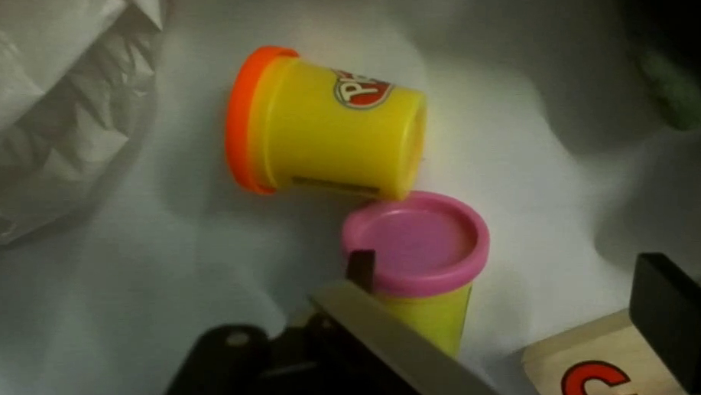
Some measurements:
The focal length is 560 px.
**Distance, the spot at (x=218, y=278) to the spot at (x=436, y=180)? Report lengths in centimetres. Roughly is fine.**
13 cm.

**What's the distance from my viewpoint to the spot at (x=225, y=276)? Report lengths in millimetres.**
280 mm.

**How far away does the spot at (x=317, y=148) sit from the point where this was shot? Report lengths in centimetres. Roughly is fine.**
18 cm.

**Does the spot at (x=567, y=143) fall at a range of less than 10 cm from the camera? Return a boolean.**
False

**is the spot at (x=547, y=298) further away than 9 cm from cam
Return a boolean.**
True

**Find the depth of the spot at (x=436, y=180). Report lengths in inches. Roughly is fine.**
8 in.

